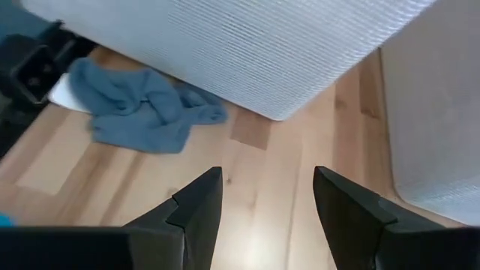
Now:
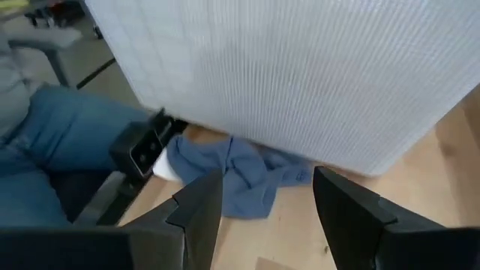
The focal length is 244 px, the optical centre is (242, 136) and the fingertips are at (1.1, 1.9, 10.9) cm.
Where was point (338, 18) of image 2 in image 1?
out of view
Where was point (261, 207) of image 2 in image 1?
[175, 144]
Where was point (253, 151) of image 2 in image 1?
[170, 87]
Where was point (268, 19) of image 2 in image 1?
out of view
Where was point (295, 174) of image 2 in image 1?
[210, 113]
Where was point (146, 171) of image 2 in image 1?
[41, 97]
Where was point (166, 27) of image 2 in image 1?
out of view
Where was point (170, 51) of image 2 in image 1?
out of view
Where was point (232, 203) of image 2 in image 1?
[144, 138]
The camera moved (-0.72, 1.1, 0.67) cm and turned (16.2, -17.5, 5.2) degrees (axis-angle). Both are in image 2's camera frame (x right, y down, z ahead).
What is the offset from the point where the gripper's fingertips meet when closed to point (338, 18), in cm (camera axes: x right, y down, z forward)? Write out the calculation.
Same point in image 1: out of view, so can't triangulate
Estimated depth ≈ 15.7 cm
Right of the camera = (x - centre x) · depth / focal length = (338 - 242) · 15.7 / 244 = 6.2 cm
Down from the camera = (y - centre y) · depth / focal length = (18 - 136) · 15.7 / 244 = -7.6 cm
Offset = (right, down, depth) - fingertips = (6.2, -7.6, 15.7) - (1.1, 1.9, 10.9) = (5.1, -9.5, 4.8) cm
Is that point where the fingertips would close? no
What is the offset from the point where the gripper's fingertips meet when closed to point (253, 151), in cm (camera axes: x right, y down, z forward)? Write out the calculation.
Same point in image 1: (170, 87)
Lens distortion: small
With the camera's turn undone = (170, 87) rotated by (-16.2, 17.5, -5.2) degrees = (246, 161)
Disparity in y = 161 - 151 = 10 px
Pixels from centre = 161 - 136 = 25 px
Depth = (focal length · move down - pixels from centre · move ahead) / disparity = (244 · 1.1 - 25 · 0.67) / 10 = (268.4 - 16.75) / 10 = 251.65 / 10 = 25.2 cm
Right of the camera = (x - centre x) · depth / focal length = (253 - 242) · 25.2 / 244 = 1.1 cm
Down from the camera = (y - centre y) · depth / focal length = (151 - 136) · 25.2 / 244 = 1.5 cm
Offset = (right, down, depth) - fingertips = (1.1, 1.5, 25.2) - (1.1, 1.9, 10.9) = (0.0, -0.4, 14.3) cm
Is that point where the fingertips would close? no
